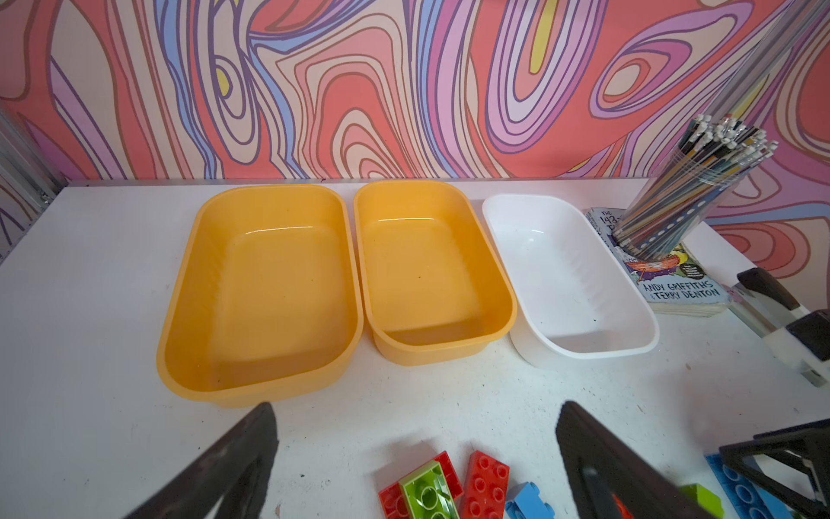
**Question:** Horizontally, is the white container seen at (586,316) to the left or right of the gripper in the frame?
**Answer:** right

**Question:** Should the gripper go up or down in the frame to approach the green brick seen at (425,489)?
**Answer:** down

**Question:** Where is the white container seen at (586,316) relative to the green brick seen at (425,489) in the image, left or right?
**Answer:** right

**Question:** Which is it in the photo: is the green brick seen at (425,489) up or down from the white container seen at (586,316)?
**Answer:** down

